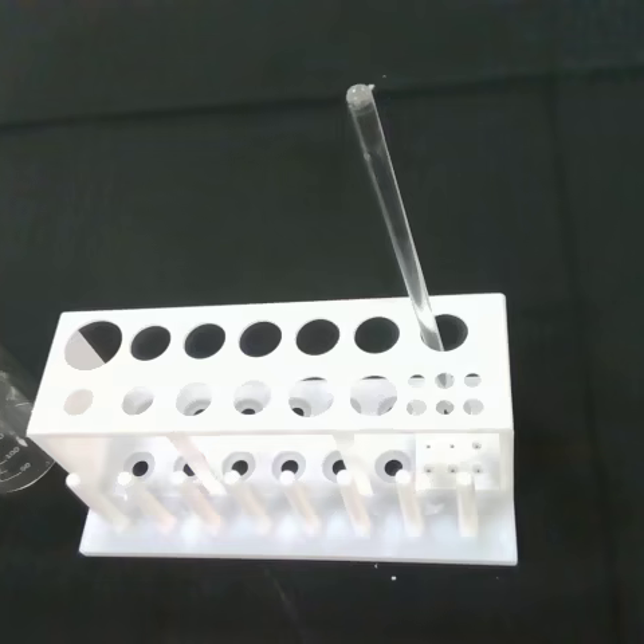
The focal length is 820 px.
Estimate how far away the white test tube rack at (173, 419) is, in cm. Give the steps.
Actual span ≈ 22.5 cm
Edges: (35, 440), (513, 428)
Apparent span = √((513 - 35)² + (440 - 428)²) = 478 px
Depth = focal length · actual span / apparent span = 820 · 22.5 / 478 = 38.6 cm
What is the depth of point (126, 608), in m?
0.428
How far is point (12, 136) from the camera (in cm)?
66.3
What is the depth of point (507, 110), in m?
0.572
